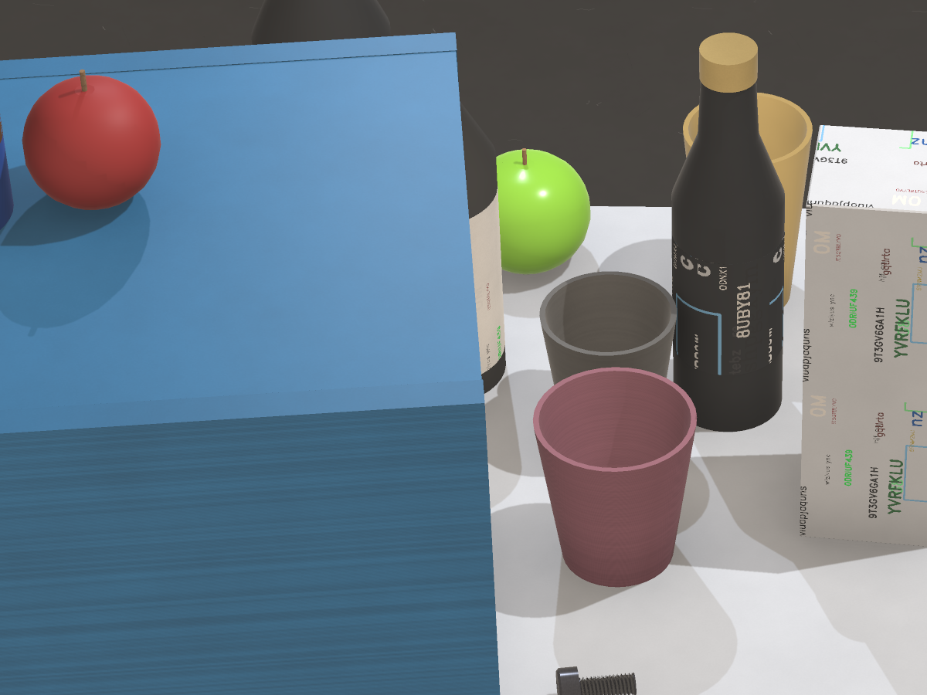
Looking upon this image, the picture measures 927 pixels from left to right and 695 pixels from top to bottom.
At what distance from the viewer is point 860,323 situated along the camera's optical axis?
69.89 inches

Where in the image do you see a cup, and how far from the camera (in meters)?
(621, 503), 1.798 meters

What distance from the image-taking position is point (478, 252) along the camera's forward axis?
1.915m

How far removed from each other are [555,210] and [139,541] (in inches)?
22.01

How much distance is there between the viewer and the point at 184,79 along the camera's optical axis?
5.505 feet

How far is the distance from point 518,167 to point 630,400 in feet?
0.740

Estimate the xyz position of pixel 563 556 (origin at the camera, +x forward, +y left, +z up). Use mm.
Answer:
(1861, -52, -110)

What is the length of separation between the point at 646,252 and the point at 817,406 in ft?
0.923

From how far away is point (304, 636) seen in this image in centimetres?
155.6

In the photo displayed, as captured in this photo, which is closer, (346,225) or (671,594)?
(346,225)

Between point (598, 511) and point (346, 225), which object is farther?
point (598, 511)

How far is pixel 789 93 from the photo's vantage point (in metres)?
3.360

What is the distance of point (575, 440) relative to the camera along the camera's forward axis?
6.092 ft

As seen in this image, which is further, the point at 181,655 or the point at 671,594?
the point at 671,594

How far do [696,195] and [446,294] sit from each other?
34.8cm

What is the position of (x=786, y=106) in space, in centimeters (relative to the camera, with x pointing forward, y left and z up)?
(198.4, -18.1, 13.5)

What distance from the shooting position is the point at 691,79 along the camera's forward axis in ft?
11.106

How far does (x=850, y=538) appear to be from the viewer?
186.4 cm
